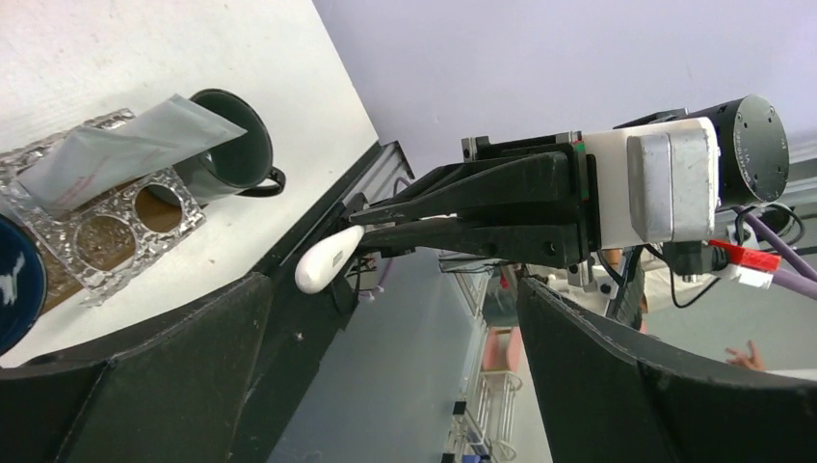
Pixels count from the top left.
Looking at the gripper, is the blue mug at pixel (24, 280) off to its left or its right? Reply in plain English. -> Measured against the claw, the blue mug at pixel (24, 280) lies left.
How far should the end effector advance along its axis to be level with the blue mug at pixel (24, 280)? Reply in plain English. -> The forward distance from the fingertips along the tool axis to the blue mug at pixel (24, 280) is 4.4 centimetres.
